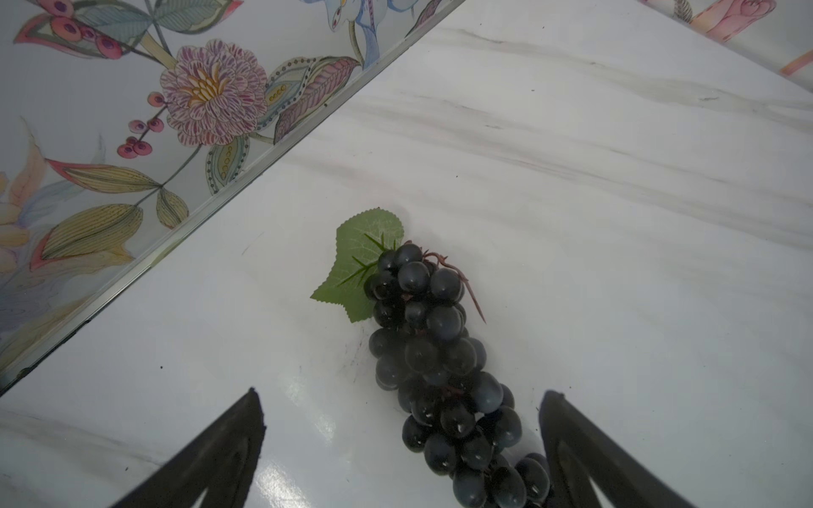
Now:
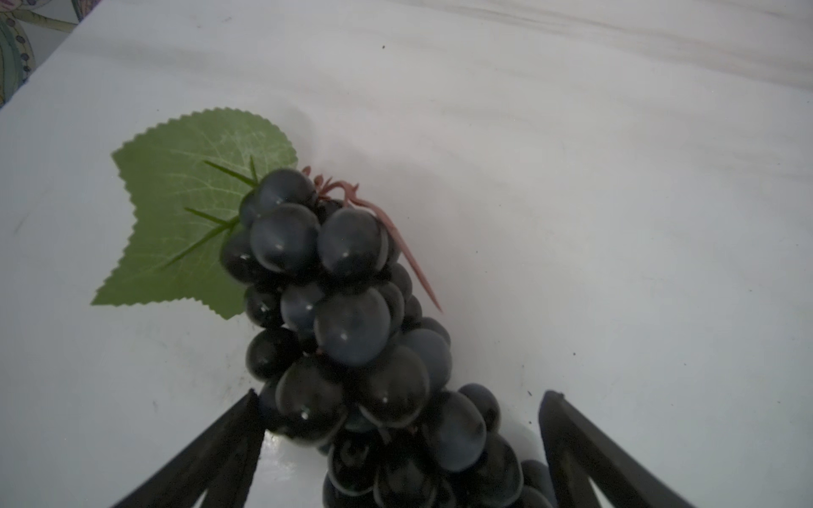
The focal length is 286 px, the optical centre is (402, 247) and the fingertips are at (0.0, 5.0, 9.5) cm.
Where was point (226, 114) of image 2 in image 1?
[377, 211]
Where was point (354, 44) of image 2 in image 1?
[440, 173]
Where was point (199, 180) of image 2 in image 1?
[360, 243]
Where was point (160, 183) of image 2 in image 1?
[347, 243]
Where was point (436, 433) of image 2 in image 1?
[477, 390]
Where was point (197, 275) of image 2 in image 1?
[347, 293]
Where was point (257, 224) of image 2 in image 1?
[403, 269]
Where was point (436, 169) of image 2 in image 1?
[484, 251]
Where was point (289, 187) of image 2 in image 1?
[412, 253]
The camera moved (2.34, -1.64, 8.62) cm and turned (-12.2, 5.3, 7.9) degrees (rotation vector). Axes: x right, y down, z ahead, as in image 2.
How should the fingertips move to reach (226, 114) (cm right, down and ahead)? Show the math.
In image 1: (377, 211)
Lens distortion: small
With the camera's turn undone = (377, 211) rotated by (12.2, -5.3, -7.9) degrees = (339, 152)
Shift in x = 339 - 226 = 113 px
Pixels from centre = 339 - 402 = -63 px
Depth = (focal length * move right - pixels from centre * move ahead) / shift = (286 * 2.34 - (-63) * 8.62) / 113 = (669.24 - (-543.06)) / 113 = 1212.3 / 113 = 10.7 cm
Right of the camera ≈ -6.6 cm
Down from the camera ≈ -4.7 cm
Offset = (right, down, depth) - fingertips = (-6.6, -4.7, 10.7) - (0.0, 5.0, 9.5) = (-6.6, -9.7, 1.2) cm
Is that point where the fingertips would close? no
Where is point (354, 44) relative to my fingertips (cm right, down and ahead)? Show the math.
In image 1: (440, 173)
Lens distortion: small
With the camera's turn undone = (440, 173) rotated by (12.2, -5.3, -7.9) degrees = (400, 101)
Shift in y = 101 - 44 = 57 px
Pixels from centre = 101 - 247 = -146 px
Depth = (focal length * move down - pixels from centre * move ahead) / shift = (286 * (-1.64) - (-146) * 8.62) / 57 = (-469.04 - (-1258.52)) / 57 = 789.48 / 57 = 13.9 cm
Right of the camera ≈ -2.4 cm
Down from the camera ≈ -9.3 cm
Offset = (right, down, depth) - fingertips = (-2.4, -9.3, 13.9) - (0.0, 5.0, 9.5) = (-2.4, -14.3, 4.4) cm
Is that point where the fingertips would close? no
